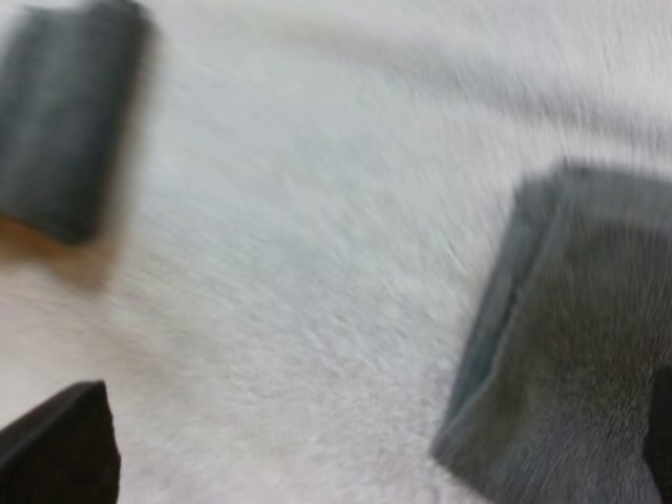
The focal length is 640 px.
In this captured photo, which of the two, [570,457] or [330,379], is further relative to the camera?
[330,379]

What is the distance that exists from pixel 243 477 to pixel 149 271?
5.48 inches

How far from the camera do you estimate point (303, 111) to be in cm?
35.5

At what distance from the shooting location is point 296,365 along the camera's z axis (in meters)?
0.341

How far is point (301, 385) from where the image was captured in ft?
1.109

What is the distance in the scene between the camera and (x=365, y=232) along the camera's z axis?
0.329 metres

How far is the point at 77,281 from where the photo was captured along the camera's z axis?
0.430 m

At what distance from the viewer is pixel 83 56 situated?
0.421 metres

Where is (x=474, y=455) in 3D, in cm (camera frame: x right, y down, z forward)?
(5.9, 8.7, 29.0)

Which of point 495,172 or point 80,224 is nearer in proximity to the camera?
point 495,172

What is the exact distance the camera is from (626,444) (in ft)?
0.859

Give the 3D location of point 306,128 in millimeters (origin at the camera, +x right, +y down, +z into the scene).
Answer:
(-21, -74, 353)

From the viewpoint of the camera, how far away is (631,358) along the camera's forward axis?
0.264 meters

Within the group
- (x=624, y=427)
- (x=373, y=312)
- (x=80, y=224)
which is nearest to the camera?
(x=624, y=427)

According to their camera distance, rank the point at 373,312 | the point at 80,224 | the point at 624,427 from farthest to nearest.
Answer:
the point at 80,224, the point at 373,312, the point at 624,427

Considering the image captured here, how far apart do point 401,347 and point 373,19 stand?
0.171m

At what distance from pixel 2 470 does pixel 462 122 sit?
0.271m

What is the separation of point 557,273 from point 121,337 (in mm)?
267

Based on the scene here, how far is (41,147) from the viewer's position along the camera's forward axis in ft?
1.404

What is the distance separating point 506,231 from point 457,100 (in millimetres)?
70

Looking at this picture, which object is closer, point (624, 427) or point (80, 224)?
point (624, 427)

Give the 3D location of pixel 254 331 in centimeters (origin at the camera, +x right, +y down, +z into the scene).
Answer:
(-5.0, 3.9, 35.7)

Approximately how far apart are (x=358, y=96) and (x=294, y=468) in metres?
0.198
